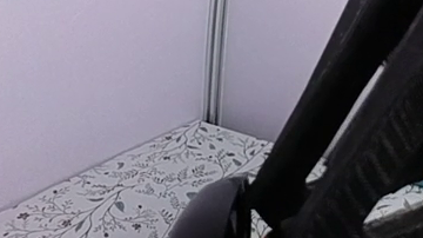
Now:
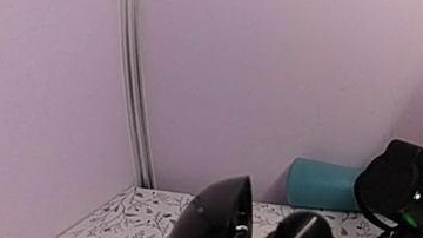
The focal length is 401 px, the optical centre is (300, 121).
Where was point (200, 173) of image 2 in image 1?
[269, 119]
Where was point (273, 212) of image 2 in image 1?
hidden
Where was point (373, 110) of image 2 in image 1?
out of view
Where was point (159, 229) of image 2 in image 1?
[220, 166]
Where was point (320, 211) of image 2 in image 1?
hidden
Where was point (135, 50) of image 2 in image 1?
out of view
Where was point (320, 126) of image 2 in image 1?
hidden
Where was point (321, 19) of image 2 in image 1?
out of view
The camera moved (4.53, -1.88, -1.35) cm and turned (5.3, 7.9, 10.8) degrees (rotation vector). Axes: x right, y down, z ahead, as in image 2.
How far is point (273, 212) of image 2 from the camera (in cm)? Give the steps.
In image 1: hidden, so can't triangulate
Estimated depth ≈ 78.5 cm
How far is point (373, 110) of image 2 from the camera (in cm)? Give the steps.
In image 1: out of view, so can't triangulate
Estimated depth ≈ 78.6 cm
